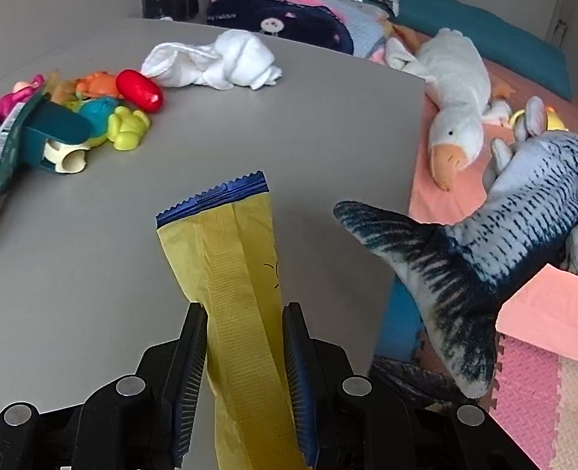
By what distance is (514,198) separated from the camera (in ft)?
0.451

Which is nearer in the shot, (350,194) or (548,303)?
(350,194)

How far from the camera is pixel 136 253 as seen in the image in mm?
201

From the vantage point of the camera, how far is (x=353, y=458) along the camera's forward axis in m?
0.067

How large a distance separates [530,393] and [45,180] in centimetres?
129.0

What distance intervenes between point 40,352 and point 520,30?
2.363 m

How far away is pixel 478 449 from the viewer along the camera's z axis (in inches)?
2.30

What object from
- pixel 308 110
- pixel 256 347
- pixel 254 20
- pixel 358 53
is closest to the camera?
pixel 256 347

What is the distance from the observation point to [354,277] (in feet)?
0.700

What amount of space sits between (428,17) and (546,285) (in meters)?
1.411

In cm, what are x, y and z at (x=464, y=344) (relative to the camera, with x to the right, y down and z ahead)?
(6.7, 4.1, 12.6)

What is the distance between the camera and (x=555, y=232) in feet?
0.429

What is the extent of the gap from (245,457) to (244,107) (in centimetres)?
29.7

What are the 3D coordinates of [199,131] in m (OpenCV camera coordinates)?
(-0.072, -0.084, 0.289)

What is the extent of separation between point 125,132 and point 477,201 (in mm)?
811

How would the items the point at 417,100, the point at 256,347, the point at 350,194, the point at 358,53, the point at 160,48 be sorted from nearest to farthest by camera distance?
the point at 256,347, the point at 350,194, the point at 160,48, the point at 417,100, the point at 358,53

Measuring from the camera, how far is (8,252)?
18.4 centimetres

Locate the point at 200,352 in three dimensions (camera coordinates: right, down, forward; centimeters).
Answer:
(-2.4, 3.3, 9.8)

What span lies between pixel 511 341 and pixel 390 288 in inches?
44.28

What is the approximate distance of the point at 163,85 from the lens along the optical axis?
308 mm

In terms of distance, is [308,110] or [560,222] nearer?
[560,222]

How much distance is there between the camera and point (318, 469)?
0.067 m

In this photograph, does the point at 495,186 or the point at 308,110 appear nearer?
the point at 495,186
